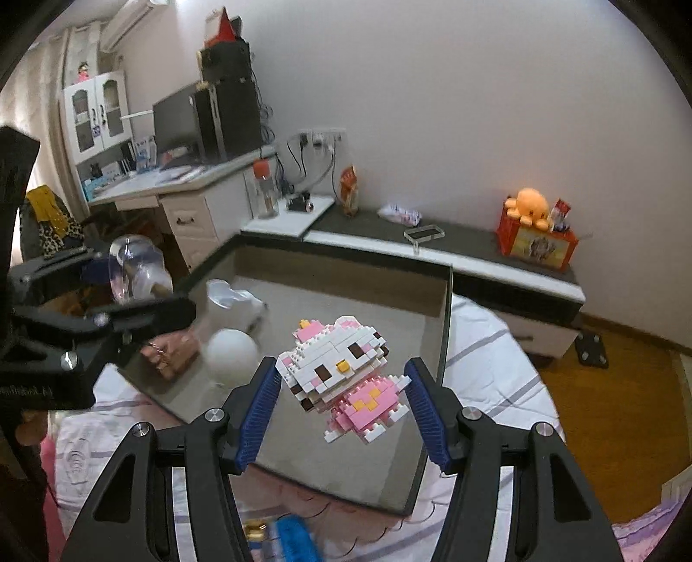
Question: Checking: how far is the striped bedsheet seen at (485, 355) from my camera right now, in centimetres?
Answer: ~23.7 cm

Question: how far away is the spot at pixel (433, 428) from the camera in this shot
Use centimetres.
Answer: ~7.5 cm

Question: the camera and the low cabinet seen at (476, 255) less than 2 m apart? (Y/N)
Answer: Y

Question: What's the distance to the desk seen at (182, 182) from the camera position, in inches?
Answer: ~32.1 in

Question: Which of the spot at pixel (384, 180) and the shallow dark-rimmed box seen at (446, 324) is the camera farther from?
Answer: the spot at pixel (384, 180)

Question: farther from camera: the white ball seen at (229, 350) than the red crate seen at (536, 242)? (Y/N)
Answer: N

